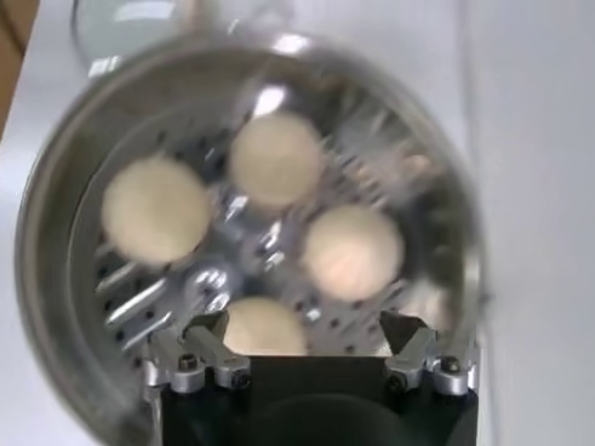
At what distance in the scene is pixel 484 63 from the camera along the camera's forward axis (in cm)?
59.2

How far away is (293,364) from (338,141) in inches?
9.06

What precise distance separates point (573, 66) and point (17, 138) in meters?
0.803

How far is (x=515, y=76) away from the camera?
2.002 ft

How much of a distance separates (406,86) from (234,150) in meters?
0.359

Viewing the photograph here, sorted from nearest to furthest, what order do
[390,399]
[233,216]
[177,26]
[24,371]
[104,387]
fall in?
1. [390,399]
2. [104,387]
3. [233,216]
4. [24,371]
5. [177,26]

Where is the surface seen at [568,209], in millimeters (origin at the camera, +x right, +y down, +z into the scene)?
(383, -20, 566)

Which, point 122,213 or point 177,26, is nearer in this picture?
point 122,213

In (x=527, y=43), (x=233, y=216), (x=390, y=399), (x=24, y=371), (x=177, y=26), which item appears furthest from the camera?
(x=527, y=43)

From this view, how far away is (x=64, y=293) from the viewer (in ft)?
0.837

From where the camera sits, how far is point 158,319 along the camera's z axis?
0.289 metres

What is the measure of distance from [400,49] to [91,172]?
486 millimetres

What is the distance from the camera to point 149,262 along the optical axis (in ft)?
0.903

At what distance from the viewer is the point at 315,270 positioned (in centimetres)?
30.4

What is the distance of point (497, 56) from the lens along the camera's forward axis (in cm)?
60.9

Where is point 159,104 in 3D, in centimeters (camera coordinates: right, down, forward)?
(-10.9, -9.3, 31.0)

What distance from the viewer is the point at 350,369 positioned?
0.518 ft

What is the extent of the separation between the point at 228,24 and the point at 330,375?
51.0 centimetres

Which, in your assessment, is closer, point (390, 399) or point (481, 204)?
point (390, 399)

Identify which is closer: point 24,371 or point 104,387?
point 104,387

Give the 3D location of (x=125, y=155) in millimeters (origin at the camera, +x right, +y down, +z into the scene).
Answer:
(-134, -52, 305)

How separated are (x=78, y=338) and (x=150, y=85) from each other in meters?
0.181

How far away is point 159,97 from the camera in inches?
11.95
